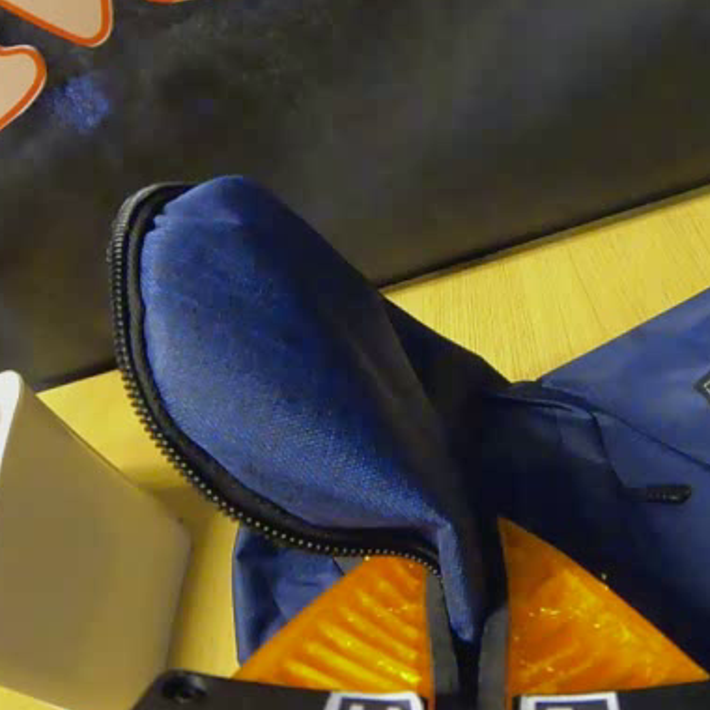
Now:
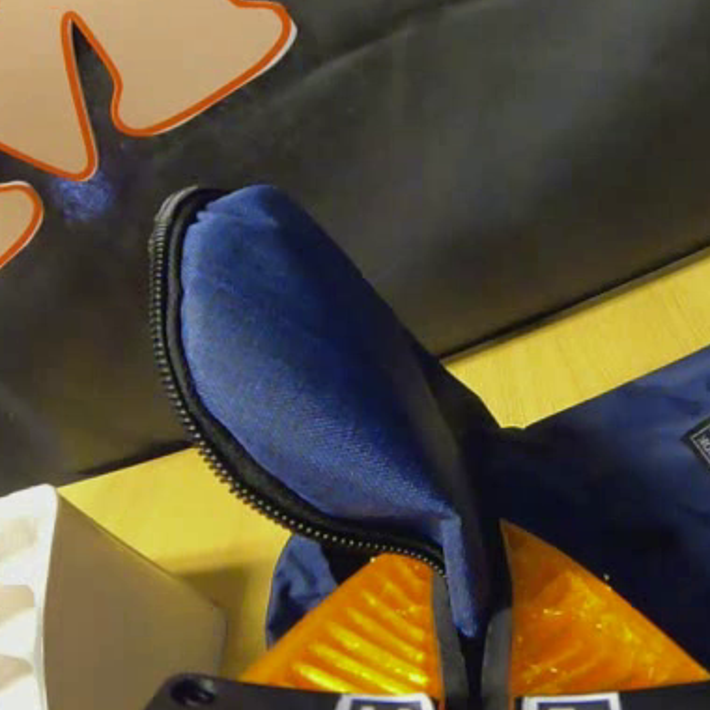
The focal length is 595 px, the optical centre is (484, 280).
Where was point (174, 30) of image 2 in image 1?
out of view
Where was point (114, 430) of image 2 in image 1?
[90, 332]
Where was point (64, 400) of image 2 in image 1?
[42, 297]
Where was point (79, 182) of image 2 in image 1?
[89, 47]
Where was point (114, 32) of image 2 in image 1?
out of view
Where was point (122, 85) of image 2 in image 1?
out of view
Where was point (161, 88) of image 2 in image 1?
out of view
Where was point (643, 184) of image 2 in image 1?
[672, 105]
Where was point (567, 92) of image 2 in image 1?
[608, 1]
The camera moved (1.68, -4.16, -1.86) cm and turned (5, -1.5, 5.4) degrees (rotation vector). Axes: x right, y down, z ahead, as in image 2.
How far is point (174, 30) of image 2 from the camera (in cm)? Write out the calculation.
Match in image 1: out of view, so can't triangulate
Depth by eye ≈ 31.5 cm
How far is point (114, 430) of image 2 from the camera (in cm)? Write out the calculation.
Match in image 1: (90, 332)
Lens distortion: too large to triangulate
Depth by eye ≈ 55.2 cm
